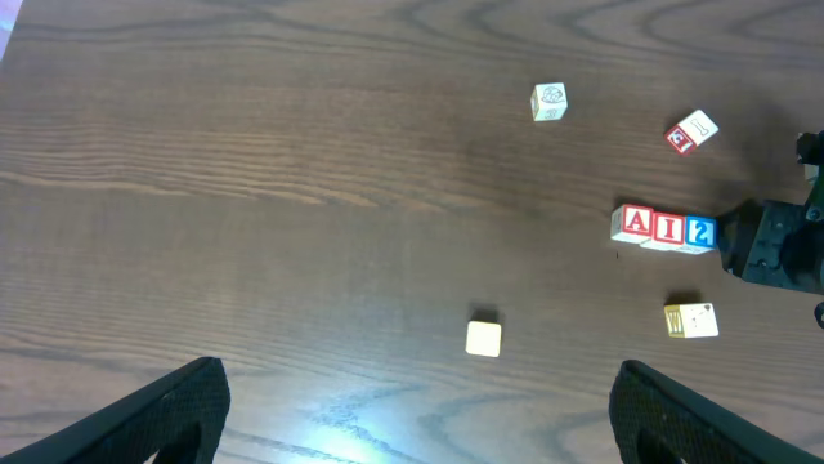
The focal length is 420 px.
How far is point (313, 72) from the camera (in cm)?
50.7
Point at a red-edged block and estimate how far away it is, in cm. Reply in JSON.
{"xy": [667, 223], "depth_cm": 40.5}
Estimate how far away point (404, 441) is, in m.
0.406
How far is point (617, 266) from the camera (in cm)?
43.1
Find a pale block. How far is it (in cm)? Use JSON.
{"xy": [482, 330], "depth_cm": 39.5}
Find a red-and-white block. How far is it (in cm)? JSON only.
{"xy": [631, 230], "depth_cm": 40.7}
